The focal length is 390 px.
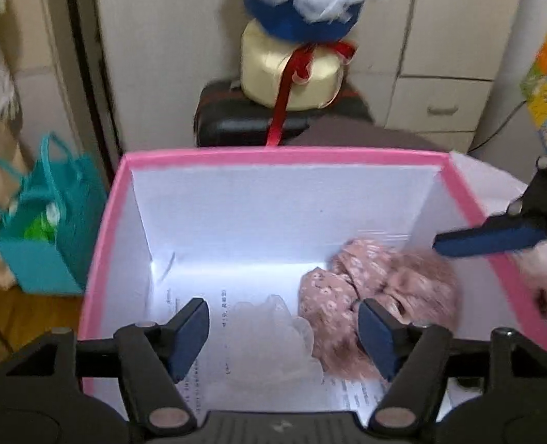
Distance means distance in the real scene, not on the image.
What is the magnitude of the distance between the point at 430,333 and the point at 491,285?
11.6cm

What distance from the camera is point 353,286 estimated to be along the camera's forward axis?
0.246 m

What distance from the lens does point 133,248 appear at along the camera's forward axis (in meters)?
0.217

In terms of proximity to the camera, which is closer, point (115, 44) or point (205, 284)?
point (205, 284)

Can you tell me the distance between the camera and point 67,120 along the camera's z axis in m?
0.924

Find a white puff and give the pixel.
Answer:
[270, 342]

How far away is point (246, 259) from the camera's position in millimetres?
279

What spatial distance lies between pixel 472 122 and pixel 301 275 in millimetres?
1036

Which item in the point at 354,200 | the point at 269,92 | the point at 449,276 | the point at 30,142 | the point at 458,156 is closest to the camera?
the point at 449,276

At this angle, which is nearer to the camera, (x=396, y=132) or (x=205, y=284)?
(x=205, y=284)

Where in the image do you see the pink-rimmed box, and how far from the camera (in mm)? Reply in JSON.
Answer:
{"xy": [276, 155], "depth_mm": 218}

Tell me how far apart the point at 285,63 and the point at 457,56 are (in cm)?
56.1

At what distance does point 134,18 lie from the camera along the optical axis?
0.680m

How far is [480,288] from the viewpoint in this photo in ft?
0.640

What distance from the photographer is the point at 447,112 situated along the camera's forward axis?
1013 mm

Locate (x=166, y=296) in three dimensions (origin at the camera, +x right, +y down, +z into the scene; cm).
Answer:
(-7.6, 5.3, 26.2)

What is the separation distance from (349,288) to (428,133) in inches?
38.01

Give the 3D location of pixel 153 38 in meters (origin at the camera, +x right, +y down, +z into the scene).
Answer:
(-0.257, -0.387, 0.724)

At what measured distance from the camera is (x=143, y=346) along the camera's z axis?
0.308ft
